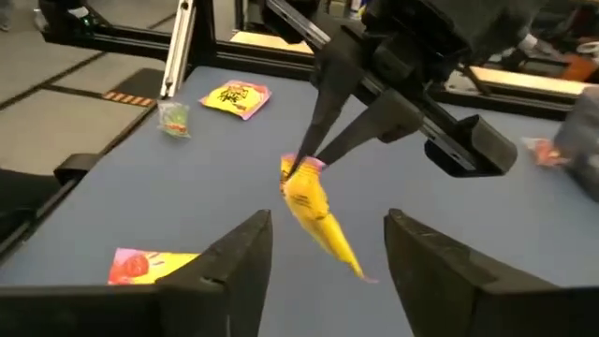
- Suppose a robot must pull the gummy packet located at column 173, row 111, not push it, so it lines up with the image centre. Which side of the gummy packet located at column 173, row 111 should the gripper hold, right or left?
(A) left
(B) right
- (B) right
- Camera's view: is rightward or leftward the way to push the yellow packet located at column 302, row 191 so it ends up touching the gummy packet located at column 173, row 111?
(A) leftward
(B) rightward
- (A) leftward
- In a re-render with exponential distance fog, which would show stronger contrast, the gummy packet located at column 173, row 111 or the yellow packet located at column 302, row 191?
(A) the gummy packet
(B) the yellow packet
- (B) the yellow packet
